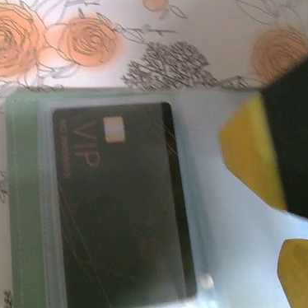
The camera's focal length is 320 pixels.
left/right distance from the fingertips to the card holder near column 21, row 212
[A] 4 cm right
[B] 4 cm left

[B]

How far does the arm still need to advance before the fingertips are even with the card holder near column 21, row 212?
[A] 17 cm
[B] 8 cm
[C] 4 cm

[C]

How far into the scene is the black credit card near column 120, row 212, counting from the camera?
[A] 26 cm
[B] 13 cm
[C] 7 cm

[B]

